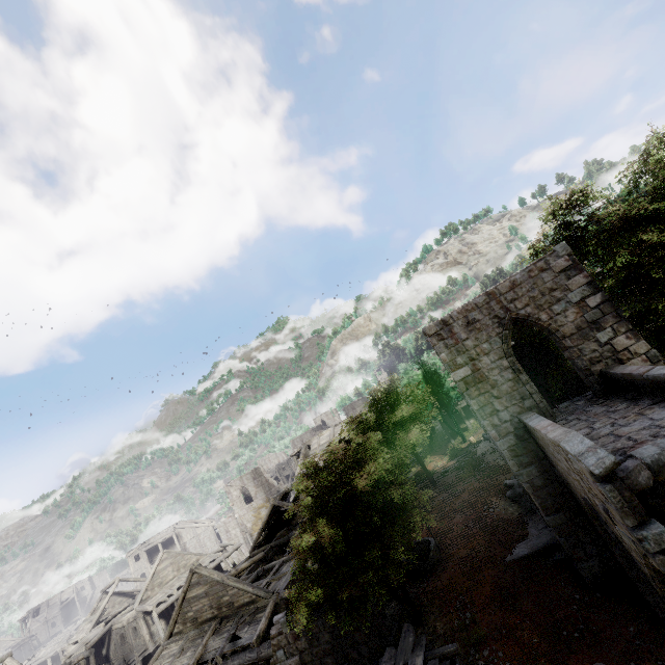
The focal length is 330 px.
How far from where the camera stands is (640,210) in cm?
1032

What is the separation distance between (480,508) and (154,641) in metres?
32.2

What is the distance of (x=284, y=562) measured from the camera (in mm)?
22641

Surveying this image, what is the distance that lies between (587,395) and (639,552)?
23.1 feet

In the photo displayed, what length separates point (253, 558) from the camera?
85.1 ft

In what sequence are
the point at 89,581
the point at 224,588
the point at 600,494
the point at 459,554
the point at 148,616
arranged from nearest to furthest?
the point at 600,494, the point at 459,554, the point at 224,588, the point at 148,616, the point at 89,581

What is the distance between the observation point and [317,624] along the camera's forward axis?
12820mm

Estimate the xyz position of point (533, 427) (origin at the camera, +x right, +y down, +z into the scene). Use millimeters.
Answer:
(6070, 2871, 10039)

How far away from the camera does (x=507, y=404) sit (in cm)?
1247

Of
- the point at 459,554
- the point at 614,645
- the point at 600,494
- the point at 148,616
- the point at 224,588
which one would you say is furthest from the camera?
the point at 148,616

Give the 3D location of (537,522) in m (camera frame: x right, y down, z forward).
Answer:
(9.39, 8.68, 15.22)

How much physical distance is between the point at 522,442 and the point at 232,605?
721 inches

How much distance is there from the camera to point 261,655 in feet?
50.8

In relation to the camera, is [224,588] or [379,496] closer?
[379,496]

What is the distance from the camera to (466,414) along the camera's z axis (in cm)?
3781

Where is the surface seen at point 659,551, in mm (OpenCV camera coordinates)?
(6127, 4101, 6234)

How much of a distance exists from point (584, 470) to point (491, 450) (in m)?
19.3

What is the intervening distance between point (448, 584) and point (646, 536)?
34.3ft

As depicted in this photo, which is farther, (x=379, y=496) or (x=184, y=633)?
(x=184, y=633)

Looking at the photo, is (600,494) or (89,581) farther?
(89,581)

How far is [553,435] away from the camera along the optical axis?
8.37 metres

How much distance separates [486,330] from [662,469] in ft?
22.7

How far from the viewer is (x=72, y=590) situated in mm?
70188
